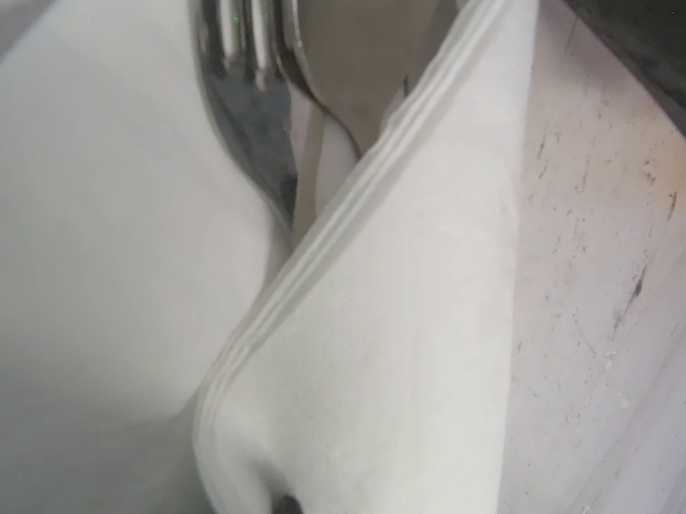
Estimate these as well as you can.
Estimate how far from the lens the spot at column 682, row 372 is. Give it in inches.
The spot at column 682, row 372 sits about 11.4 in away.
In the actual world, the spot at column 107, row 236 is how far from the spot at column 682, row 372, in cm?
approx 31.4 cm
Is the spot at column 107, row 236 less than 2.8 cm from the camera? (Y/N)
N
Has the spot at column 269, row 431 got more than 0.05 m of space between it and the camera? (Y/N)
Y
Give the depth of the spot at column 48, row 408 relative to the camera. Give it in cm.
Depth: 6.4 cm.
